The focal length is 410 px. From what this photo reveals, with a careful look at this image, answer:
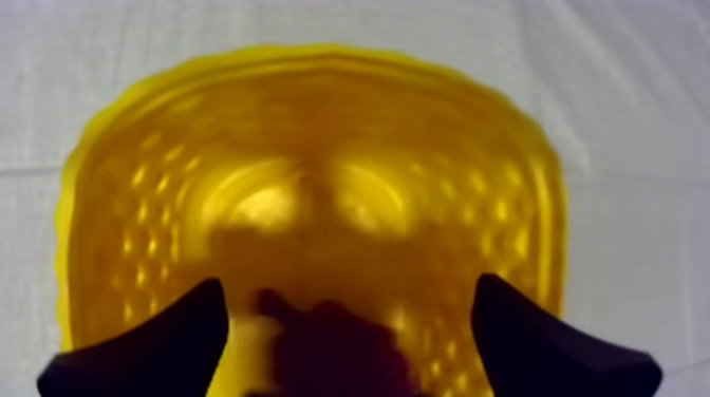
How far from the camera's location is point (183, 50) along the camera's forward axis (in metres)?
0.22

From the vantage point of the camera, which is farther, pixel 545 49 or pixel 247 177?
pixel 545 49

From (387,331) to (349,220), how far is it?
65 mm

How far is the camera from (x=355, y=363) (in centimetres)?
21.6

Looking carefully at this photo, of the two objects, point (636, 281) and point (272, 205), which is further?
point (636, 281)

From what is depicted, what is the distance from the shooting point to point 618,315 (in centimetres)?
25.5

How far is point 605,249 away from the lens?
0.26m

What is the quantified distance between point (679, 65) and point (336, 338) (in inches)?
14.35

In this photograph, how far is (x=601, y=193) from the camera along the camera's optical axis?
0.841 feet

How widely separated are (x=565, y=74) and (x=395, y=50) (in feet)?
0.41

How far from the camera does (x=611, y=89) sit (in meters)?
0.26

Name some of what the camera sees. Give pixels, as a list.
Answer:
- yellow perforated plastic basket (316,137)

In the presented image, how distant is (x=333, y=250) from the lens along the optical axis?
8.66 inches

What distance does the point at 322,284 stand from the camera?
21.8 cm

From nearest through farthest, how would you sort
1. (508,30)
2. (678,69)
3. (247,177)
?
1. (247,177)
2. (508,30)
3. (678,69)

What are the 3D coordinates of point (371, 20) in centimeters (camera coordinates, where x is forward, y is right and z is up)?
(23.5, 0.3, 11.0)

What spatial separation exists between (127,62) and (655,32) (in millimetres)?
411

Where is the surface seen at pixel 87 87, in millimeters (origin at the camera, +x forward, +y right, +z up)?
(207, -175, 71)
